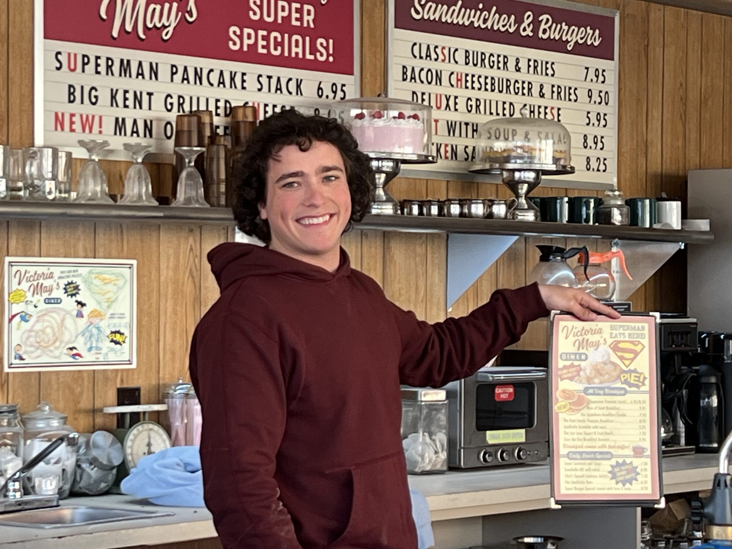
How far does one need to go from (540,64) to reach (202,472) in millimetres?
2892

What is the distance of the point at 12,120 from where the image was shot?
342cm

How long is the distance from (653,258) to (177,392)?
2.17m

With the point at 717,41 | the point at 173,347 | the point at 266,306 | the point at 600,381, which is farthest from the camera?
the point at 717,41

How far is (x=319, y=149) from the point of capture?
2.22 meters

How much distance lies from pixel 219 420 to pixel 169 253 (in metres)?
1.82

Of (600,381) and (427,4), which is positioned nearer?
(600,381)

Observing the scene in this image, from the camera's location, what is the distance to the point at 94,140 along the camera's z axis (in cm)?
357

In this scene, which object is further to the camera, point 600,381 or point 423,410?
point 423,410

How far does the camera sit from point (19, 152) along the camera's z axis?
3280mm

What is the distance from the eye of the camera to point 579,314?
8.21 ft

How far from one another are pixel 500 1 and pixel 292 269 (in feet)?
8.76

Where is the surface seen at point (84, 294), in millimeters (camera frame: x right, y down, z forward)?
(-793, 56, 3548)

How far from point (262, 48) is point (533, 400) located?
4.66 feet

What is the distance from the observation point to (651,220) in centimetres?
472

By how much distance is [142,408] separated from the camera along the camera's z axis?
3540 millimetres

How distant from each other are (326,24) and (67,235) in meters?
1.14

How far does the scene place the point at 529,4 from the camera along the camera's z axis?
15.3 feet

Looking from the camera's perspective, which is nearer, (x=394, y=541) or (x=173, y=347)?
(x=394, y=541)

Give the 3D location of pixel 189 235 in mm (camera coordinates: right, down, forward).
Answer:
(-530, -118, 3778)

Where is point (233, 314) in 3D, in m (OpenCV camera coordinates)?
(-0.22, 0.06, 2.04)

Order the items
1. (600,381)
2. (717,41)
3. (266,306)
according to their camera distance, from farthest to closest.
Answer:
1. (717,41)
2. (600,381)
3. (266,306)

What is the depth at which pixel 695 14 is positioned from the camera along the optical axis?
523 cm
